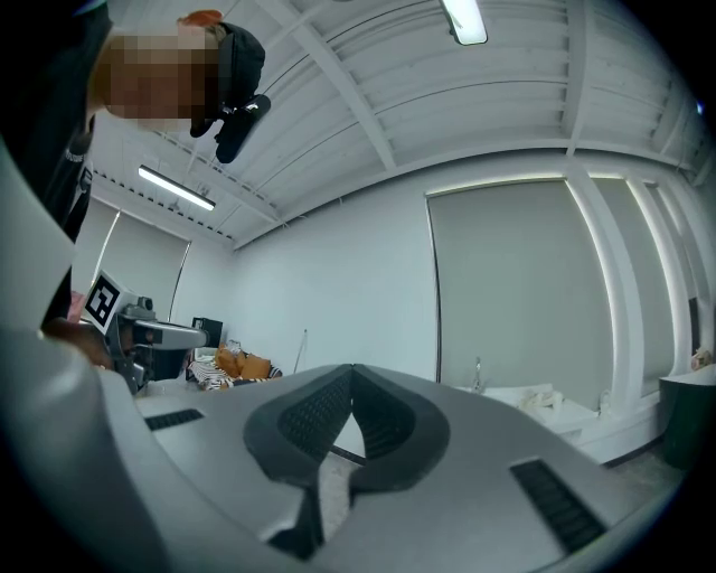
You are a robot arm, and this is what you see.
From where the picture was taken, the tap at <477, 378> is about 2.7 ft away.
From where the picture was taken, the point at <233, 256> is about 10.8 ft away.
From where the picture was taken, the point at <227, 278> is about 10.2 ft away.
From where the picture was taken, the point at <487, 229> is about 4.0 ft away.
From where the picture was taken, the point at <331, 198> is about 6.2 ft away.
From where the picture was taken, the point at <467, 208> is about 4.4 ft away.
